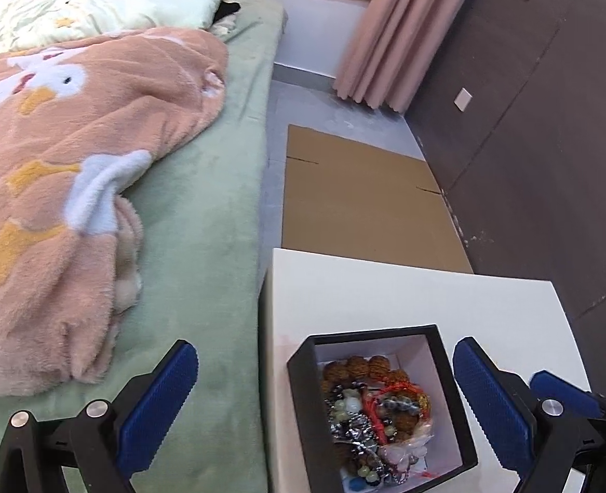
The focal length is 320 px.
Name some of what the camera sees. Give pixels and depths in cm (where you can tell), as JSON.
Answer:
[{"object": "pink duck blanket", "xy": [28, 189]}, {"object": "white table", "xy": [428, 293], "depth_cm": 32.1}, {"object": "dark wall panel", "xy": [583, 127], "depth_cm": 60.3}, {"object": "black open box", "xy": [459, 418], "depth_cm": 18.6}, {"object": "green sheet", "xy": [210, 241], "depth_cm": 29.1}]

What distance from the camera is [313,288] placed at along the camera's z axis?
287 millimetres

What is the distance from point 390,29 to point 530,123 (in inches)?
31.18

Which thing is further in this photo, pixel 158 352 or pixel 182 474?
pixel 158 352

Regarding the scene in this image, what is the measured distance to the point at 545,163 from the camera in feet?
2.486

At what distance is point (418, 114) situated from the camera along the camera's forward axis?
1.553m

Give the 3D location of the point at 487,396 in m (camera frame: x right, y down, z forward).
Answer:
(0.054, 0.045, 0.076)

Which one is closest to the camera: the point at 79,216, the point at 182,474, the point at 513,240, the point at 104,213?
the point at 182,474

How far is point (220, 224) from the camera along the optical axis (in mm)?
308

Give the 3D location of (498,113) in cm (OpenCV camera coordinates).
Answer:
(72.8, -50.9, 96.6)

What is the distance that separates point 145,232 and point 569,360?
54.9 cm

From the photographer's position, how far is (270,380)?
23.1 centimetres

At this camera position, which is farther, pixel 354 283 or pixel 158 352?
pixel 354 283

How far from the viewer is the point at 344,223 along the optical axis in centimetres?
101.7

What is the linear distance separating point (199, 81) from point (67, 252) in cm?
34.0

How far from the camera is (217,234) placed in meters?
0.300

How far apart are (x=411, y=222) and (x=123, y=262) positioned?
3.398ft

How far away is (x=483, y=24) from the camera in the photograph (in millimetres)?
1010
